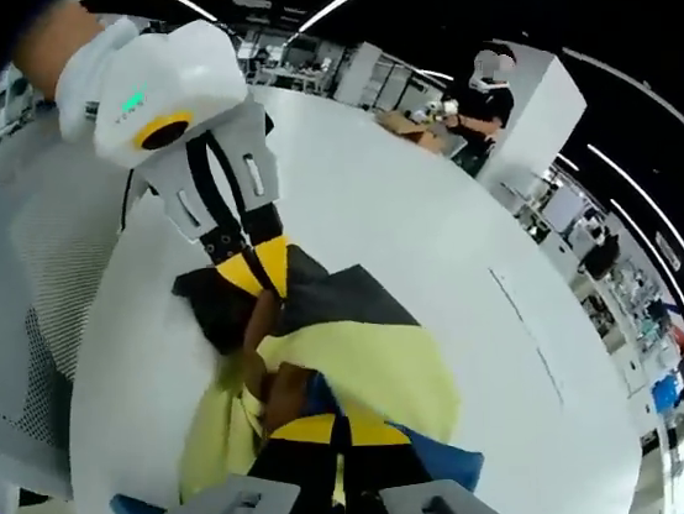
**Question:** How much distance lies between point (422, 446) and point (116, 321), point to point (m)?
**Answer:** It comes to 0.232 meters.

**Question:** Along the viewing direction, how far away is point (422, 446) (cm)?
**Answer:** I'd estimate 11.1 centimeters.

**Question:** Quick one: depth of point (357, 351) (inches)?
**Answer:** Around 6.0 inches.

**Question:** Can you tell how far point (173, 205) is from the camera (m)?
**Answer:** Roughly 0.135 meters.

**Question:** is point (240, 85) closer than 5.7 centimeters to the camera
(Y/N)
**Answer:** N.

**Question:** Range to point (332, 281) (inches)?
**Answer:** The camera is 7.6 inches from point (332, 281).

